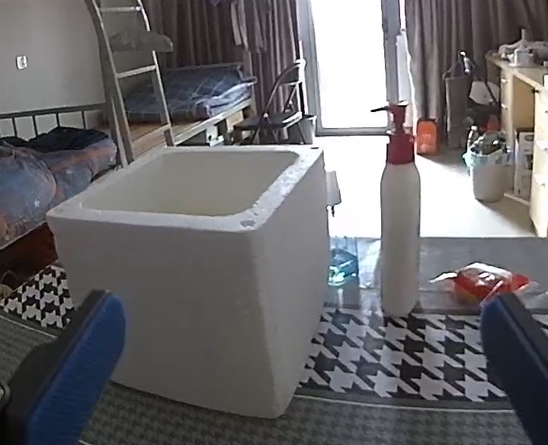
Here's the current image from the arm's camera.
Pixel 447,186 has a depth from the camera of 269.9 centimetres.
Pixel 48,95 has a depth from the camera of 279.9 centimetres.
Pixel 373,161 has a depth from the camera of 328.3 centimetres.
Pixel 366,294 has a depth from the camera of 47.1 centimetres.
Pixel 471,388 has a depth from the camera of 32.4 centimetres.
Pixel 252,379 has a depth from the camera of 31.1 centimetres.
